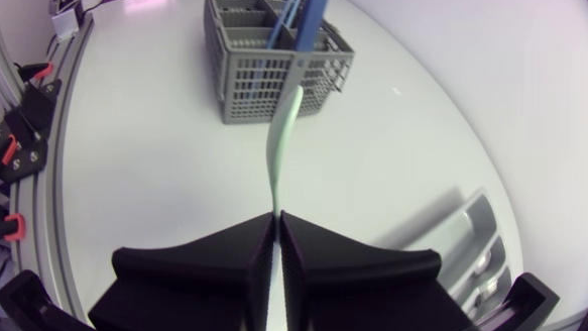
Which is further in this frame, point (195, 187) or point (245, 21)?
point (245, 21)

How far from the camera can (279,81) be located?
0.772 feet

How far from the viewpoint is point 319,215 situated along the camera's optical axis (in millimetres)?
261

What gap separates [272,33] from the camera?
234 mm

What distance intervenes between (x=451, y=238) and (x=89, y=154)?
0.544 m

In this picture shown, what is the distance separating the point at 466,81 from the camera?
0.498 meters

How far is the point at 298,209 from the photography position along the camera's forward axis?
0.845 feet

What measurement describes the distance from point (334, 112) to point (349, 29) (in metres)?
0.368

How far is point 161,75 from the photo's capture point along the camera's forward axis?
29.4 cm

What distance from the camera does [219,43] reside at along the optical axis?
200 millimetres

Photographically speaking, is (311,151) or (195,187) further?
(311,151)

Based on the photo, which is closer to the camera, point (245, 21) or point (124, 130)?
point (124, 130)

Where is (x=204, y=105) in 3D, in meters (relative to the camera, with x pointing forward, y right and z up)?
(0.288, -0.122, 0.082)

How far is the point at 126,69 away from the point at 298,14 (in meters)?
0.301

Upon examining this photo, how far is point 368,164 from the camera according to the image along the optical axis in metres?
0.321

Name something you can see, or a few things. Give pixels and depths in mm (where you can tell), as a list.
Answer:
- spoon [281, 138]
- basket [275, 83]: 238 mm

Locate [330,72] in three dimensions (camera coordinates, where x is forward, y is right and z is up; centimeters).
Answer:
(25.4, 4.4, 11.0)

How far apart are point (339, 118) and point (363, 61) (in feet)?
0.738
